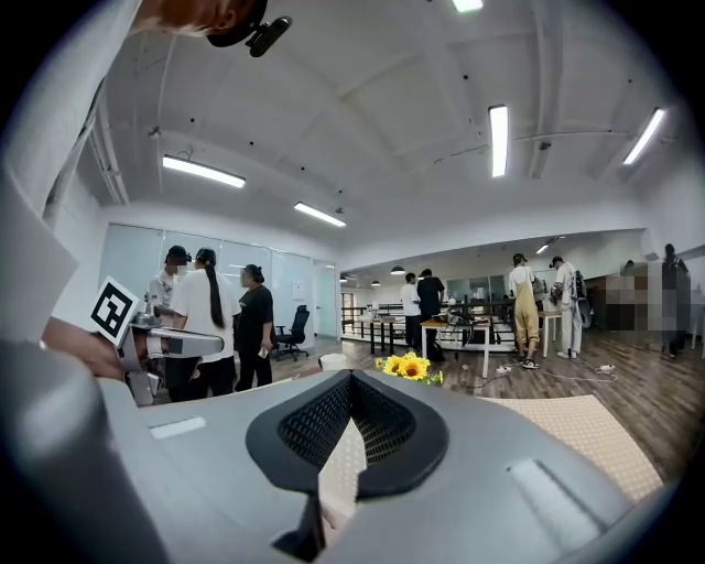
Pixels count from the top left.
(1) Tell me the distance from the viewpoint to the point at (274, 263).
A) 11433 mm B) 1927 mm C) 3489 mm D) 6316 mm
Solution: C) 3489 mm
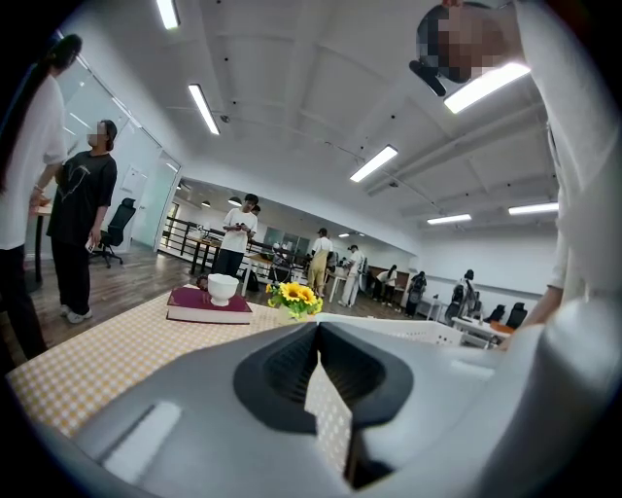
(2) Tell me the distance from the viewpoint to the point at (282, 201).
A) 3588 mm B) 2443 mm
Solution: A) 3588 mm
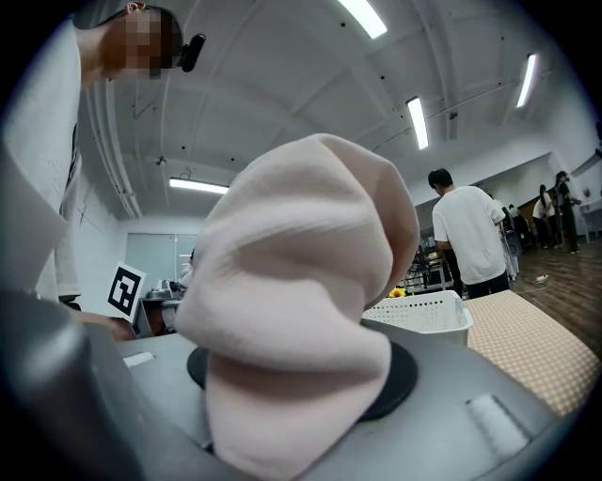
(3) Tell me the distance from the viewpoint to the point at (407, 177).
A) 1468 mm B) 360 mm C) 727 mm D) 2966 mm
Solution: D) 2966 mm
